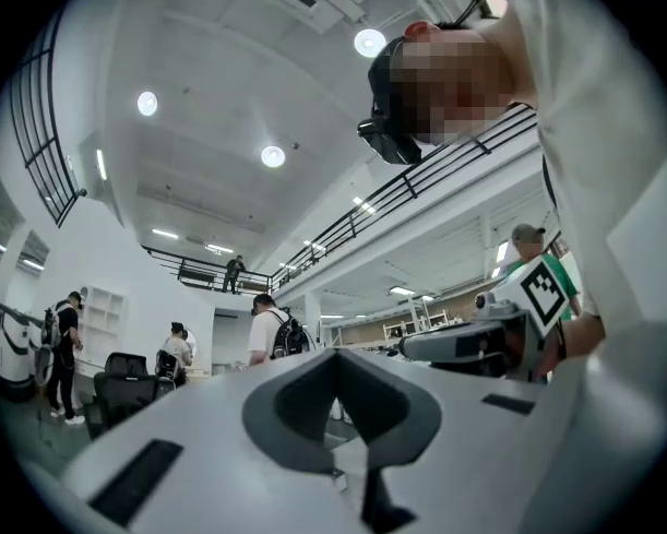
Which is the more distant of the surface at x=245, y=229 and the surface at x=388, y=247?
The surface at x=245, y=229

Does the gap between the lens and the surface at x=443, y=192 exceed 0.8 meters? (Y/N)
Y

The surface at x=292, y=119 is how far from the camera?
3.25 meters

Is the surface at x=270, y=133 farther from the camera than the surface at x=353, y=258, or is it the other way around?
The surface at x=270, y=133

Depth reading at the surface at x=213, y=246?
6.90 meters

I want to know how far the surface at x=292, y=119 is from the surface at x=353, y=258.
3.78 meters

What's the 3D distance the surface at x=213, y=246 to the surface at x=270, y=133?
5.84 meters

